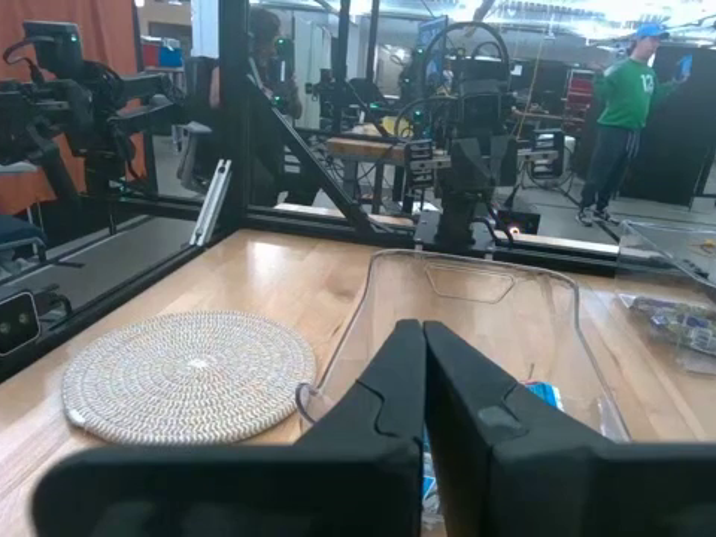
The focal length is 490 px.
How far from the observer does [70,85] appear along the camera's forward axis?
0.729m

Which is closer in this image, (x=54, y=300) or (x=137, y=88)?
(x=54, y=300)

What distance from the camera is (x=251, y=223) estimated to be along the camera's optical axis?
0.816 m

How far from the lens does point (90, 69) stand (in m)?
0.778

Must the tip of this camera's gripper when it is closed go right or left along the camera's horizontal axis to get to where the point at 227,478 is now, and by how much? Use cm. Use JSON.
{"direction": "left", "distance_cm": 2.5}

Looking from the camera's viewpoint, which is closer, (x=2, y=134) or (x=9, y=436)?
(x=9, y=436)

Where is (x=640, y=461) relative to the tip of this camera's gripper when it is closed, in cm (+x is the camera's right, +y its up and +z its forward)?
(0.4, 0.5, -7.5)

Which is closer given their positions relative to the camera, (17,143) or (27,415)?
(27,415)

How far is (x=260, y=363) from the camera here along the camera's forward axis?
43.0 cm

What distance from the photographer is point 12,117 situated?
70.1 centimetres

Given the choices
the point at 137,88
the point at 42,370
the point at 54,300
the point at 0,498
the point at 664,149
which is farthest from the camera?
the point at 664,149

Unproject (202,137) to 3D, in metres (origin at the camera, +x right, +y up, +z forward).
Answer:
(-0.252, 0.212, 0.797)

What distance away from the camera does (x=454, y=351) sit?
87mm

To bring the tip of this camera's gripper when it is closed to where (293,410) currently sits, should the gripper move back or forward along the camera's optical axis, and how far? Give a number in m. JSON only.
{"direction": "forward", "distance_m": 0.267}

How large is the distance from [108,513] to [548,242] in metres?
0.854

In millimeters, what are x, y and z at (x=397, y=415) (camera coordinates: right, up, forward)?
(5, -20, 64)

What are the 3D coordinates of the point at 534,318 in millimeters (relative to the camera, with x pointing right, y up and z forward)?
(168, -48, 451)

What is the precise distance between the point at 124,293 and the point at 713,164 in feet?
17.739

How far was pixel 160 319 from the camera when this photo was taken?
489mm

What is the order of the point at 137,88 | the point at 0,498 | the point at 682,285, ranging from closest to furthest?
1. the point at 0,498
2. the point at 682,285
3. the point at 137,88

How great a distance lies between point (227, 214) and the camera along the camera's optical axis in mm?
802

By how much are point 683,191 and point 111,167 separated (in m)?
5.053

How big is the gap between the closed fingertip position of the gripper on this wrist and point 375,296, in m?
0.312

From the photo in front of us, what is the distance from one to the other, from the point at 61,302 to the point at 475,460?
51.9cm

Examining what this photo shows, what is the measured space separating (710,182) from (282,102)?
5.122 metres

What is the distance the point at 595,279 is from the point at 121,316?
626 mm

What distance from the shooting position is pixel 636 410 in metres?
0.409
